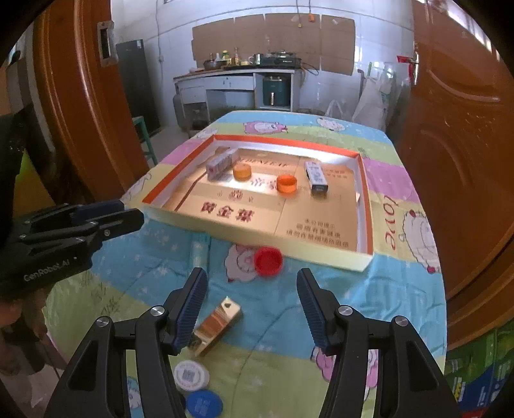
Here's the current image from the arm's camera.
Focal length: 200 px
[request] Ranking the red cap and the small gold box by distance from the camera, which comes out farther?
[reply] Comparing the red cap with the small gold box, the object at greater depth is the red cap.
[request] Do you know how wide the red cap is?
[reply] From the image, the width of the red cap is estimated at 0.030 metres.
